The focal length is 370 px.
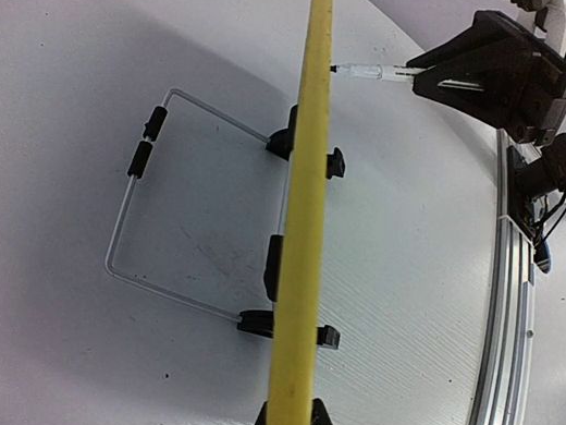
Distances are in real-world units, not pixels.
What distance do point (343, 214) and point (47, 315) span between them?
0.257 m

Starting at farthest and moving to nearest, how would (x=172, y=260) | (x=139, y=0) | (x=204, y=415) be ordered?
(x=139, y=0)
(x=172, y=260)
(x=204, y=415)

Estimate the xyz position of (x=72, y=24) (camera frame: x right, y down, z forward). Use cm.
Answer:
(-19.6, -17.5, 27.7)

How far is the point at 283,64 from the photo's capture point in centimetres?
38.9

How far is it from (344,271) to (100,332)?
0.658 ft

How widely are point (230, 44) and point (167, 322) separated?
0.283m

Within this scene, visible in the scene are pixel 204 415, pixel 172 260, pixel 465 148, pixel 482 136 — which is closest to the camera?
pixel 204 415

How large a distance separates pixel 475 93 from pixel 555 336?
0.468 metres

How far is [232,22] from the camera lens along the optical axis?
14.94 inches

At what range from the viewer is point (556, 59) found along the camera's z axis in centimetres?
18.5

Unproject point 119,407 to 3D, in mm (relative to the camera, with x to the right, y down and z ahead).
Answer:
(-100, 117, 189)

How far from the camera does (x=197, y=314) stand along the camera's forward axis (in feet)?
0.782

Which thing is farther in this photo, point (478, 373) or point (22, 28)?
point (478, 373)

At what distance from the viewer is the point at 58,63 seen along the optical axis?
0.841ft

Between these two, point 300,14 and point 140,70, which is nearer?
point 140,70

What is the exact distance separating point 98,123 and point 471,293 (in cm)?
42.4

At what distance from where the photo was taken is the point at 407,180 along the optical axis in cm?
41.3

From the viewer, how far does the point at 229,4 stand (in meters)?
0.392

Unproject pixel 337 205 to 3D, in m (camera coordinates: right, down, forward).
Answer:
(0.051, -0.007, 0.341)

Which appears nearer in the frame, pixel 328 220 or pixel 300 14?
pixel 328 220

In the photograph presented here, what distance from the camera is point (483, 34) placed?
8.27 inches

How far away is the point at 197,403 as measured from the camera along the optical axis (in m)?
0.213

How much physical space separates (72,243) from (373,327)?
0.811 ft
